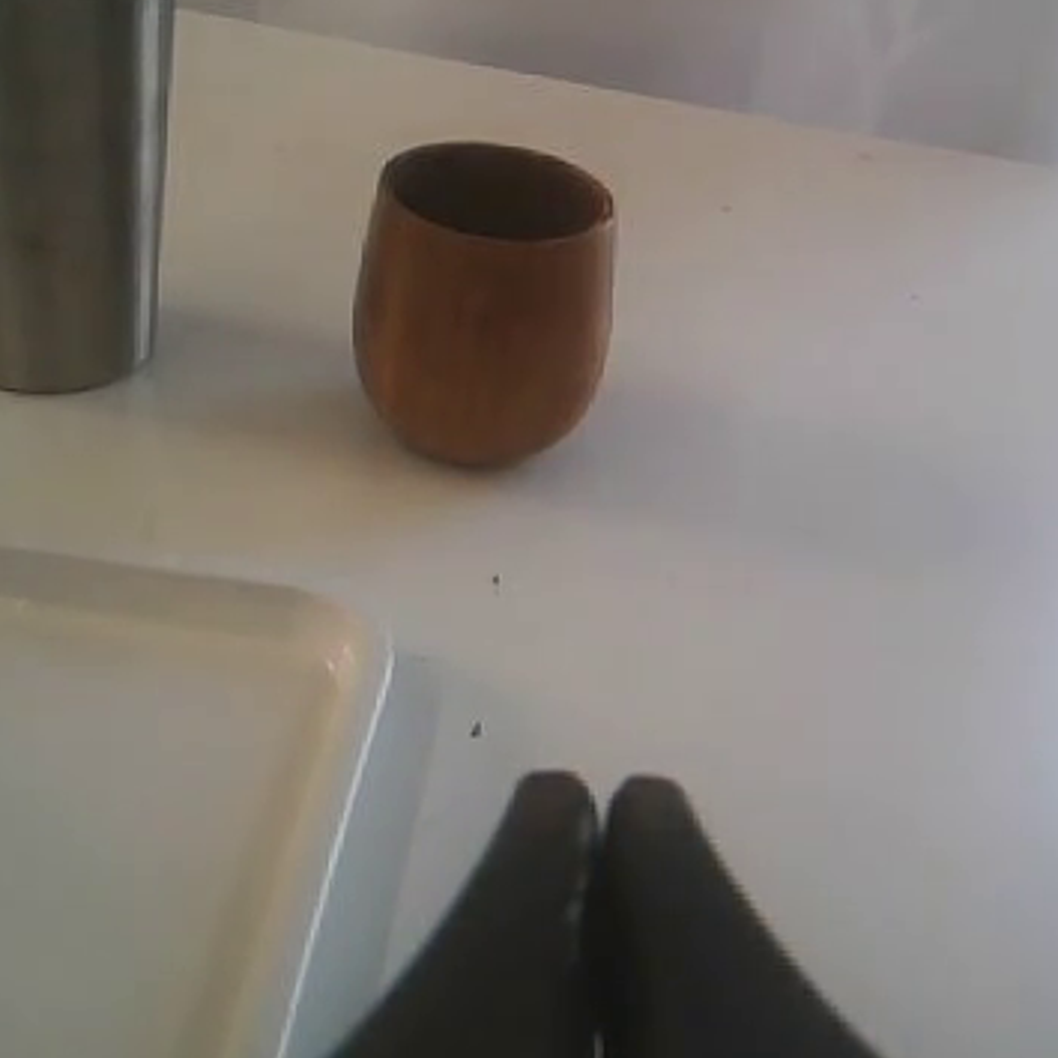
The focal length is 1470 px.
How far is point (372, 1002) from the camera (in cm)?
28.7
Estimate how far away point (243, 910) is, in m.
0.301
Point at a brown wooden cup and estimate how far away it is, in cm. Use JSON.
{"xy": [485, 291], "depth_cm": 39.3}
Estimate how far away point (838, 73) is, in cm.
75.2
